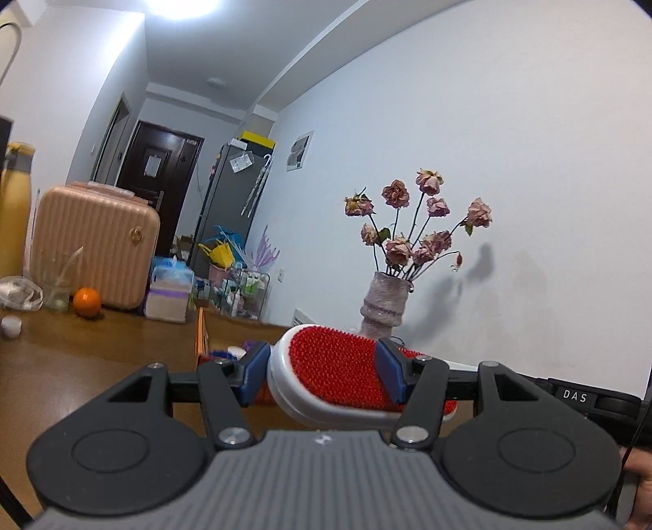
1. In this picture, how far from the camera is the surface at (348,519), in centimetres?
It's roughly 4 cm from the lens.
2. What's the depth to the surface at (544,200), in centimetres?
It's roughly 70 cm from the lens.
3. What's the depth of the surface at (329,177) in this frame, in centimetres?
Roughly 190 cm.
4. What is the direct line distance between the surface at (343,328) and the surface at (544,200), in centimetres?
Around 104 cm.
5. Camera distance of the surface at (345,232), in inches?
Somewhere near 63 in.
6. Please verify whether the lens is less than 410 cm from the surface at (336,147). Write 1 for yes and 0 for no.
1
